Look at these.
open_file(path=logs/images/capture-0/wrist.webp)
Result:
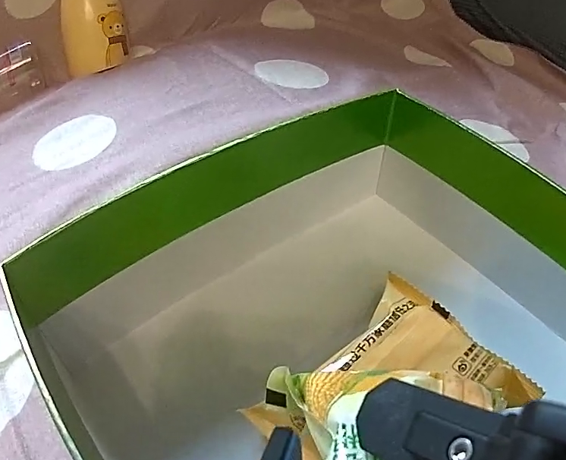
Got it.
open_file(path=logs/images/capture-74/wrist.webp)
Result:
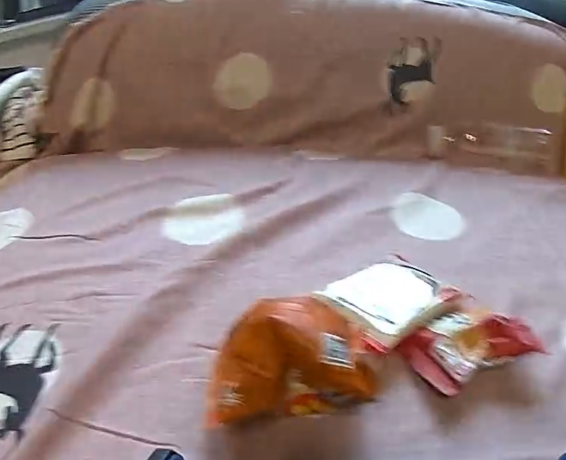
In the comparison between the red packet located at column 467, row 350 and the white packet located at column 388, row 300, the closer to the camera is the red packet.
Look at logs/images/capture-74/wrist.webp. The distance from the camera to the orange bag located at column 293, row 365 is 8.4 in.
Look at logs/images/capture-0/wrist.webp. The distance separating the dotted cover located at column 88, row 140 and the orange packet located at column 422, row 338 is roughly 10.9 in.
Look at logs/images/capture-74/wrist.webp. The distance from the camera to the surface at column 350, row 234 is 14.6 in.
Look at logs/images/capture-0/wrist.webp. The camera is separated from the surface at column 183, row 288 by 8.4 in.
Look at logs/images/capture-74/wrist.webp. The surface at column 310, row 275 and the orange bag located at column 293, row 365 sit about 4.8 in from each other.
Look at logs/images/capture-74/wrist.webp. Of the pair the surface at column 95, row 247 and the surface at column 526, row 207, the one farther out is the surface at column 526, row 207.
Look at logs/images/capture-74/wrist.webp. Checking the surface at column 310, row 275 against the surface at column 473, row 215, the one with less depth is the surface at column 310, row 275.
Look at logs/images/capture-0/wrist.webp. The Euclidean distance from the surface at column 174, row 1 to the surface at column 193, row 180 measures 15.1 in.
